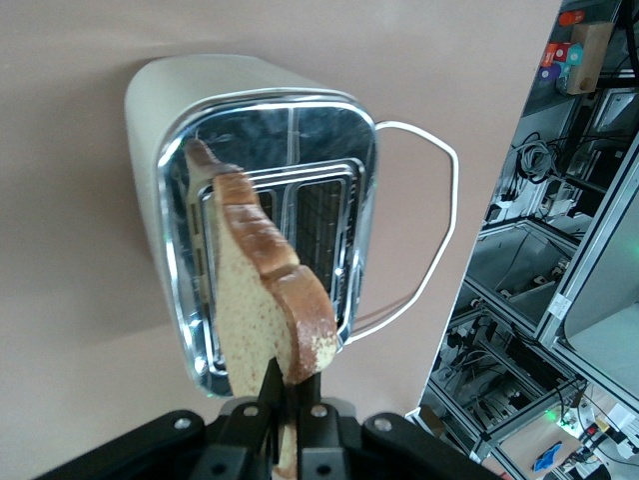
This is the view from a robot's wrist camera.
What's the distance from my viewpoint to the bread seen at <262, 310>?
14.4 cm.
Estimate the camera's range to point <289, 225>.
26.3 cm.
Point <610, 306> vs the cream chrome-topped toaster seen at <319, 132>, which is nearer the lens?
The cream chrome-topped toaster seen at <319, 132>.
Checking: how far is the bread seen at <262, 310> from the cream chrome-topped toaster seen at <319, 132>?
13.1 cm.
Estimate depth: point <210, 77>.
25.2 cm.
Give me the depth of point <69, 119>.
31.9 cm.
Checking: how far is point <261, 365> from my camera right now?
15.7 cm.
